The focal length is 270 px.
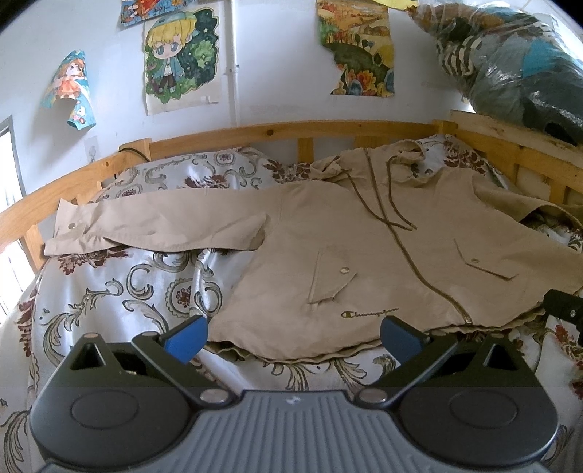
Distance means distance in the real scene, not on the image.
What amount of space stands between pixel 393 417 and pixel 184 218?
540mm

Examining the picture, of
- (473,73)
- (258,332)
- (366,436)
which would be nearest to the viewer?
(366,436)

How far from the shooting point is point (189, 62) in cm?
67.2

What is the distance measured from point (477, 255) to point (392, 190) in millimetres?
280

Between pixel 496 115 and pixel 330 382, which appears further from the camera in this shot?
pixel 496 115

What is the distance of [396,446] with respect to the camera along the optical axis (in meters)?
0.040

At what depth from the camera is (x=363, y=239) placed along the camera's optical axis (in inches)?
20.62

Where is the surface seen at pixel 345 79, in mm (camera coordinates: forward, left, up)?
(774, -171, 592)

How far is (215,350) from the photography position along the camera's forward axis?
28.3 cm

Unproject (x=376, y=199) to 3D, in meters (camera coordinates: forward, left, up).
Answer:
(0.625, -0.197, 0.128)

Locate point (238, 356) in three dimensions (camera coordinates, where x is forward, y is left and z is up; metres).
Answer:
(0.290, 0.066, -0.121)

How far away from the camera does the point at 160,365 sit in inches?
2.73

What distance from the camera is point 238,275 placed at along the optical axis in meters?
0.436

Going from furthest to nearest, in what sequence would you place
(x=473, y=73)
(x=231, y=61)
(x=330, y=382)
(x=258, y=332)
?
(x=231, y=61) > (x=473, y=73) > (x=258, y=332) > (x=330, y=382)

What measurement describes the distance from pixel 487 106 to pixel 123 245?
0.976 meters

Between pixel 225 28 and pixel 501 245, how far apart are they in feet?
3.235

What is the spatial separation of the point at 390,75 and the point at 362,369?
954 mm

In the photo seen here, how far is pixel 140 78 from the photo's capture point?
661 millimetres

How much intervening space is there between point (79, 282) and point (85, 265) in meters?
0.039

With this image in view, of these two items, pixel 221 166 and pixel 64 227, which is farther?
pixel 221 166

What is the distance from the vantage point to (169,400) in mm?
53

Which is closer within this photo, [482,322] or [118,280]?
[482,322]

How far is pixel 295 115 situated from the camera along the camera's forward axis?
0.817 meters
